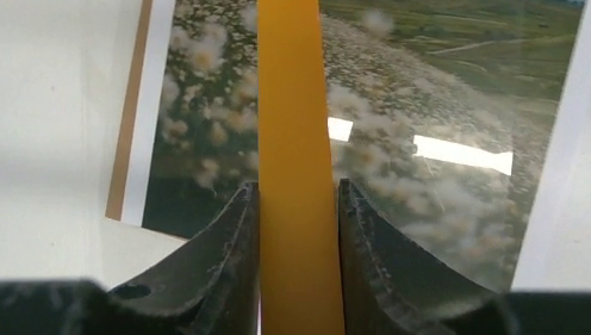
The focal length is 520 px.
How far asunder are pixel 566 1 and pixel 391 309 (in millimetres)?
317

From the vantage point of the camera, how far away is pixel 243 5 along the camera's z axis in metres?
0.345

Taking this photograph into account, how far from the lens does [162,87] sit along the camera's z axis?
366 mm

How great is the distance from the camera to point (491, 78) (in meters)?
0.325

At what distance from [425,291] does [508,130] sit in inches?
11.33

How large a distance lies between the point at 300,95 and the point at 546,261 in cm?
27.8

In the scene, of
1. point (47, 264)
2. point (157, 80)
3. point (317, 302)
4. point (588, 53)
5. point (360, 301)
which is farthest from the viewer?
point (47, 264)

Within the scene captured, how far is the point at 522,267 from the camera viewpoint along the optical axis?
0.347 m

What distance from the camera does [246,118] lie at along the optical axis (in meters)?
0.360

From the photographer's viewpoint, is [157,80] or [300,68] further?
[157,80]

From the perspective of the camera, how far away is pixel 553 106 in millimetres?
323

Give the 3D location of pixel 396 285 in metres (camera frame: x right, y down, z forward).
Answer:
(0.015, 0.017, 0.076)

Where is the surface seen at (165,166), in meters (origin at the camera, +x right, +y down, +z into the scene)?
(-0.096, -0.002, 0.378)

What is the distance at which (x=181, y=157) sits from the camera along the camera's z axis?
0.374m

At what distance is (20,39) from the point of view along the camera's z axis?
383 mm

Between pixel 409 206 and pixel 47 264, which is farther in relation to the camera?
pixel 47 264

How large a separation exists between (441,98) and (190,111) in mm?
175

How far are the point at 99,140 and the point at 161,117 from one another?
0.054m

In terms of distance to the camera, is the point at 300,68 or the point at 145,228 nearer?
the point at 300,68

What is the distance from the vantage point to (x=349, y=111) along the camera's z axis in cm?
34.6

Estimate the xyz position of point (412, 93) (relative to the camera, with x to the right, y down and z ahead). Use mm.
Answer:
(78, -50, 336)

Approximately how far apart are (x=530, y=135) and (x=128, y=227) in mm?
297

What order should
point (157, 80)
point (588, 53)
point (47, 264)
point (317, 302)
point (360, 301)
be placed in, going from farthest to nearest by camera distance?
1. point (47, 264)
2. point (157, 80)
3. point (588, 53)
4. point (317, 302)
5. point (360, 301)
